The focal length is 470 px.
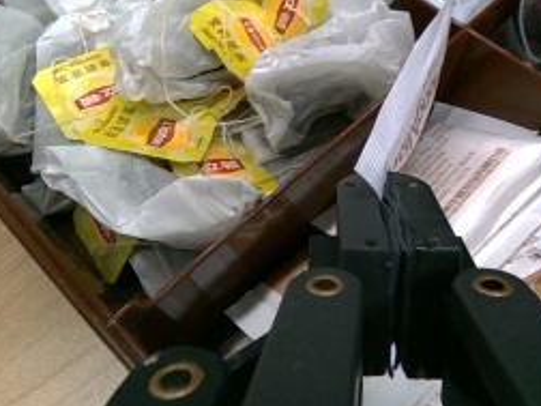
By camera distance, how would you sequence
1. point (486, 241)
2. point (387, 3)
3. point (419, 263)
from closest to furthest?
point (419, 263), point (486, 241), point (387, 3)

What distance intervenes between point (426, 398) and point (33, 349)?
0.112 metres

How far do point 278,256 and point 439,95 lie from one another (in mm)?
79

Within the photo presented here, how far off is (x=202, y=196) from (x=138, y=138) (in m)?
0.036

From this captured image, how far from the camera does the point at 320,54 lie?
0.120 m

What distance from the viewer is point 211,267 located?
0.355 feet

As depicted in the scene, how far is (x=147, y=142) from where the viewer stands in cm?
13.0

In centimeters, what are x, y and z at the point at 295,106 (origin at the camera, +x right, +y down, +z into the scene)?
(0.7, -2.8, 13.2)

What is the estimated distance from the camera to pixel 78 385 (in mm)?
142

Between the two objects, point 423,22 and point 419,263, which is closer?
point 419,263

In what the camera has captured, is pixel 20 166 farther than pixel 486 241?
Yes

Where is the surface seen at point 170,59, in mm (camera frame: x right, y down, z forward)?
(-27, -40, 133)

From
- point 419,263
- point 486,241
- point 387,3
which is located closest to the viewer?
point 419,263

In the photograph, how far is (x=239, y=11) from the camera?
144 mm

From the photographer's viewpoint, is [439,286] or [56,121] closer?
[439,286]

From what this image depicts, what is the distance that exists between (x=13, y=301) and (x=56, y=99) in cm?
6.3

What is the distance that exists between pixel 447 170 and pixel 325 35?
54mm

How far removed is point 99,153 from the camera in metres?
0.122

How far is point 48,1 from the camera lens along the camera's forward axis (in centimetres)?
16.1

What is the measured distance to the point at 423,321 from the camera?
7.7 centimetres

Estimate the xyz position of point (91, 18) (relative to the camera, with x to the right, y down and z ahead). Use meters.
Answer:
(-0.057, -0.060, 0.158)

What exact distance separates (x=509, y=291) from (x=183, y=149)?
0.093 metres

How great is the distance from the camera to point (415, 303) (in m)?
0.076
